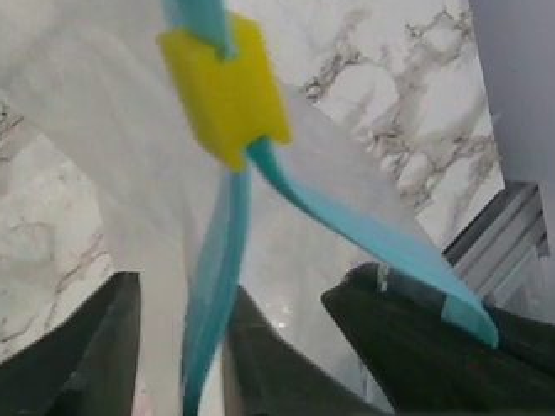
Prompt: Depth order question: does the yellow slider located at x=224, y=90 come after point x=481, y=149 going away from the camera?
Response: no

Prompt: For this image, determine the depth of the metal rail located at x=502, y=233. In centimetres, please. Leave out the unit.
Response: 67.6

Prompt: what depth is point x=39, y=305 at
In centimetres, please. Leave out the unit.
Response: 33.5

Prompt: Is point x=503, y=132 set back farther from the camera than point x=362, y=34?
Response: yes

